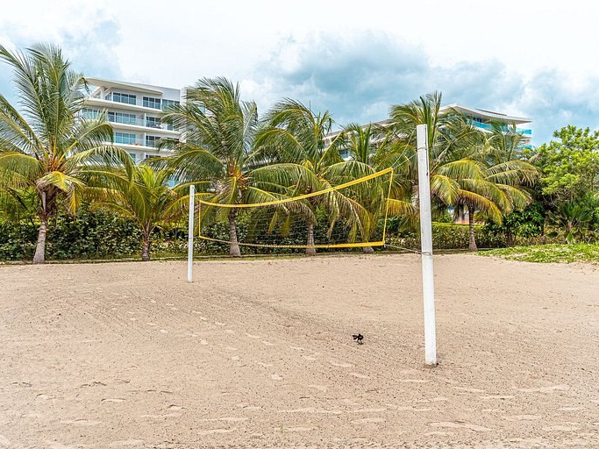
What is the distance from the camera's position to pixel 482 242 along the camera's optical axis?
23370mm

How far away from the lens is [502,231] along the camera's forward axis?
865 inches

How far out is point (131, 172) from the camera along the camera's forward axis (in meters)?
12.3

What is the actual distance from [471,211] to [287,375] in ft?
59.6

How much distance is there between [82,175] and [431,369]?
11.9 meters

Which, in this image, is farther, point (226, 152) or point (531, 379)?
point (226, 152)

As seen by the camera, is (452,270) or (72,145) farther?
(72,145)

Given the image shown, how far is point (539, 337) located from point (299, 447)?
130 inches

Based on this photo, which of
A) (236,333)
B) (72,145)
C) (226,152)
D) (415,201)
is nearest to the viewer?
(236,333)

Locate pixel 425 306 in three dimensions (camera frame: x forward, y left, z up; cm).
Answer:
(360, -102, -66)

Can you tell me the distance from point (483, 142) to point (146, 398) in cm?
2063

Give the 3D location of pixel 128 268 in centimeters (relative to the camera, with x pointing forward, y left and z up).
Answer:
(1060, 412, -107)

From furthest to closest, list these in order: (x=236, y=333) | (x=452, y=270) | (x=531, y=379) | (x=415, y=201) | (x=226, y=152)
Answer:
1. (x=415, y=201)
2. (x=226, y=152)
3. (x=452, y=270)
4. (x=236, y=333)
5. (x=531, y=379)

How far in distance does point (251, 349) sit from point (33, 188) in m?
11.3

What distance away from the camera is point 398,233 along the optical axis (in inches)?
807

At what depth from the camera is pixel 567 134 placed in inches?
805

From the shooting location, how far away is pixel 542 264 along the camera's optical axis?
38.3 ft

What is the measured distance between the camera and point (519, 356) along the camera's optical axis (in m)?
3.86

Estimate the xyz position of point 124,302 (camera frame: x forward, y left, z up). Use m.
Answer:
(6.20, 2.47, -1.09)

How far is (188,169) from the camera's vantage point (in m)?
14.4

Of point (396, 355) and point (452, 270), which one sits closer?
point (396, 355)

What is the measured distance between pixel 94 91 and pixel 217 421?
49.4m

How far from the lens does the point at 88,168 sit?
12609 millimetres
